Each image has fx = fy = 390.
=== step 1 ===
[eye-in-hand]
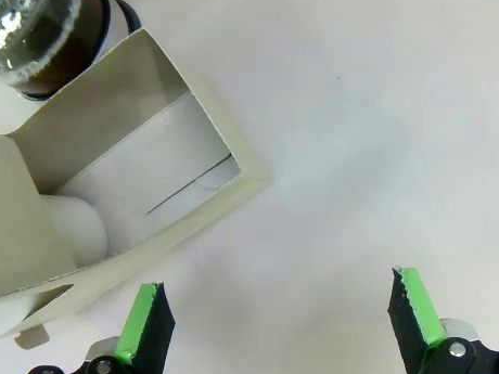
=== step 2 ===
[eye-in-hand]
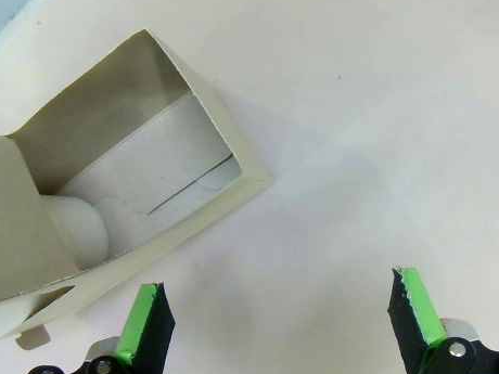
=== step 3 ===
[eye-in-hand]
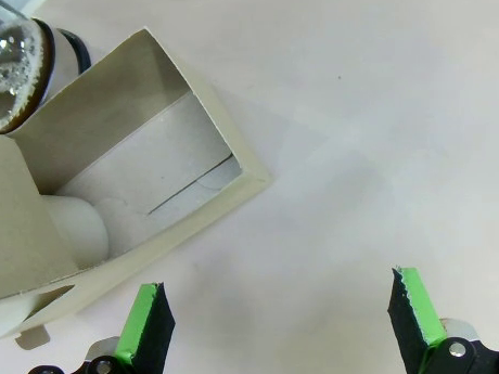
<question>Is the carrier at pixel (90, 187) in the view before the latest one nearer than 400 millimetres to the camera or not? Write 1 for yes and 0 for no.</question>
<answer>1</answer>
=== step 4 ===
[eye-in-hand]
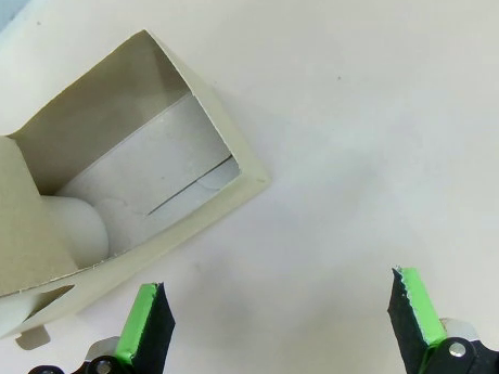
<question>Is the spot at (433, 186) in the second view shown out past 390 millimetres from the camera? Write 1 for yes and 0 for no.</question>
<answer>0</answer>
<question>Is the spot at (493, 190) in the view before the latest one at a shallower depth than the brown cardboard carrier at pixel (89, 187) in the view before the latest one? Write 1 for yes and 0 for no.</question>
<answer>1</answer>
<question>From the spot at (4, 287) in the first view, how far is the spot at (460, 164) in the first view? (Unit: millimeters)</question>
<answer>about 253 millimetres</answer>
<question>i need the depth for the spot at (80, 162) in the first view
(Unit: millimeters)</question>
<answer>about 261 millimetres</answer>
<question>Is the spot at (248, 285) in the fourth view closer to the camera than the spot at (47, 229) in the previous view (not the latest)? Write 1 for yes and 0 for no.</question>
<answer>0</answer>
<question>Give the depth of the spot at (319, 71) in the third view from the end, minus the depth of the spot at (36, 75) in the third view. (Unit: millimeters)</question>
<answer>45 millimetres</answer>
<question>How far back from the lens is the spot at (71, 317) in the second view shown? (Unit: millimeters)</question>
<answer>about 273 millimetres</answer>
